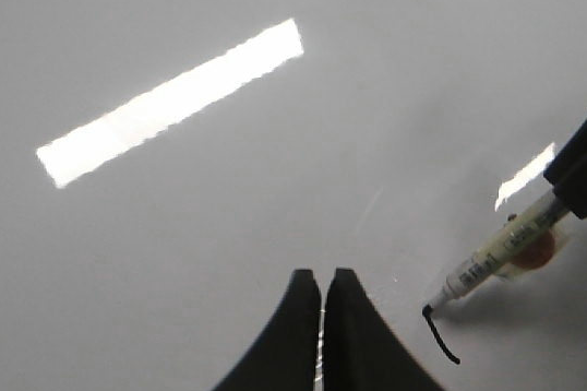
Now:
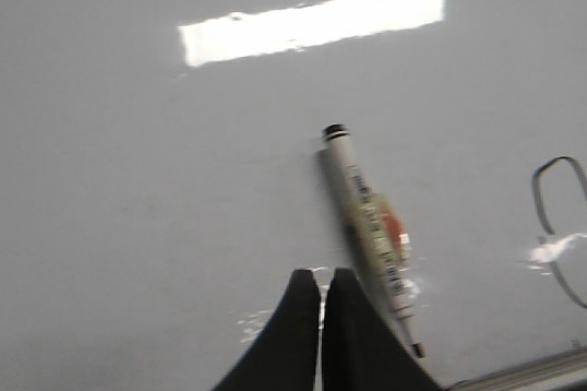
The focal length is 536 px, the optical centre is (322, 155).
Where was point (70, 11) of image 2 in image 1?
out of view
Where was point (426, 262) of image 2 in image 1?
out of view
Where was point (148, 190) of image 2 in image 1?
out of view
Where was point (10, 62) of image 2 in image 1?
out of view
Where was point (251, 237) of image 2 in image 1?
out of view
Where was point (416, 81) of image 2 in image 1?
[255, 248]
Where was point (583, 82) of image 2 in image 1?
[429, 169]
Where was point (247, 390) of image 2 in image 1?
on the gripper
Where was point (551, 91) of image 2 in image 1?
[402, 193]
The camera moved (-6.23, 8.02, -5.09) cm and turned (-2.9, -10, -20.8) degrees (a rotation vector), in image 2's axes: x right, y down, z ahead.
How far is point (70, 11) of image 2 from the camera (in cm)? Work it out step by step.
In image 1: out of view, so can't triangulate
Estimated depth ~ 32.7 cm
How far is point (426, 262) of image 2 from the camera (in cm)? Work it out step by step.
In image 1: out of view, so can't triangulate
Estimated depth ~ 32.8 cm
